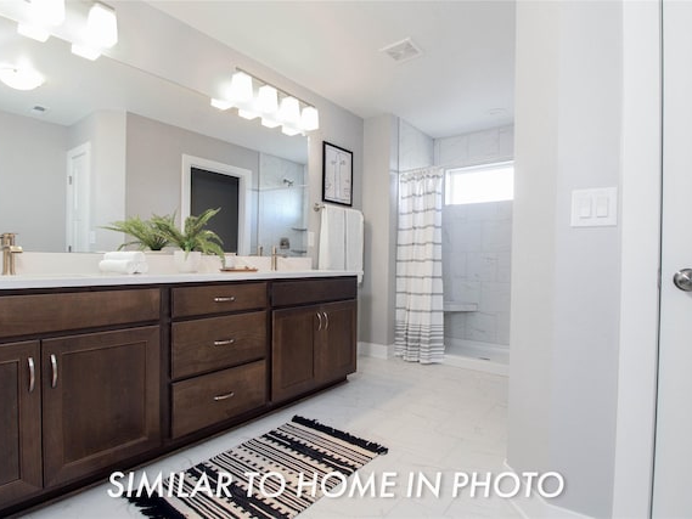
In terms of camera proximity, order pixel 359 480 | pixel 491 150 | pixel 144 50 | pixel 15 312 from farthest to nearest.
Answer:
pixel 491 150 → pixel 144 50 → pixel 359 480 → pixel 15 312

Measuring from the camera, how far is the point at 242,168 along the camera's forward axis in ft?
8.28

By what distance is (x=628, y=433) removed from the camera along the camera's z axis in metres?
1.10

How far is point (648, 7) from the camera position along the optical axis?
1.09 m

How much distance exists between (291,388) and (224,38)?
2.26 meters

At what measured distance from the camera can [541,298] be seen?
1313 millimetres

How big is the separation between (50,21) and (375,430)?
8.44 feet

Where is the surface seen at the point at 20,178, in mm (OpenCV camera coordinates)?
(-1505, -376, 1596)

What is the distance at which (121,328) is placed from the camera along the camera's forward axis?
138cm

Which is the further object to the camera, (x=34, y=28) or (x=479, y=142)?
(x=479, y=142)

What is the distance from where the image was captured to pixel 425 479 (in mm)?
1516

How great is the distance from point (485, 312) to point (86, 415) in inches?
141

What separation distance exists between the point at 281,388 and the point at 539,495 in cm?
131

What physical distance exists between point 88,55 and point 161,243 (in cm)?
101

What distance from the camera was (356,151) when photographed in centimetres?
355

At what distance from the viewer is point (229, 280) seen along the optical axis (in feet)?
5.87

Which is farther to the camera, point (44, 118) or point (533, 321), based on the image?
point (44, 118)

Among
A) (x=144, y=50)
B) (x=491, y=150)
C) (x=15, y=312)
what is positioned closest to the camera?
(x=15, y=312)

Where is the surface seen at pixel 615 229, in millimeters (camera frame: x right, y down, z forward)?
(830, -94, 1129)

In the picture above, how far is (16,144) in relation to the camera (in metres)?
1.58

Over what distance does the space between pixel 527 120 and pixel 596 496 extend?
4.29 feet

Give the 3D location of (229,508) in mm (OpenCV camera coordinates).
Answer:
(-426, 906, 1284)
